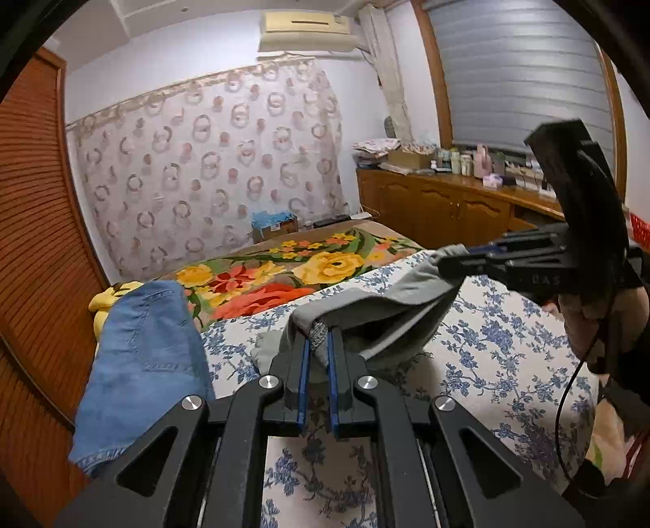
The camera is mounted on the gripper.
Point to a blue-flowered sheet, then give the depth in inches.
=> [500, 349], 11 inches
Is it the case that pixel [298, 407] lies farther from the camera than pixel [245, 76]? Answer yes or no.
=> no
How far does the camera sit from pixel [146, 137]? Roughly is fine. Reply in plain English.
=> The distance from the camera to pixel [146, 137] is 54 inches.
